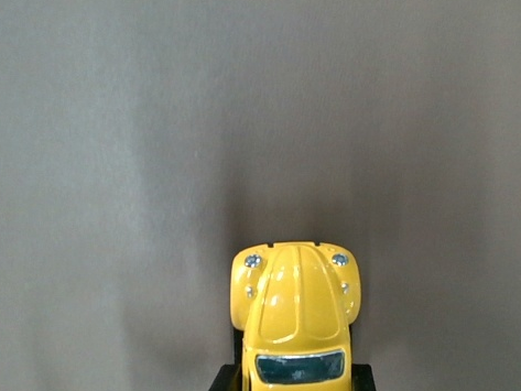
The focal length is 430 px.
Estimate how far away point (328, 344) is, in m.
0.131
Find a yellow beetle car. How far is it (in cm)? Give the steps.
Pixel: (294, 371)
Endpoints: (242, 364), (350, 364)
Apparent size = 350 − 242 = 108 px
Physical size ≈ 3.4 cm
Depth = focal length × physical size / apparent size = 430 × 3.4 / 108 = 13.5 cm
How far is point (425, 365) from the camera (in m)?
0.181
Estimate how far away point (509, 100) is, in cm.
17.2
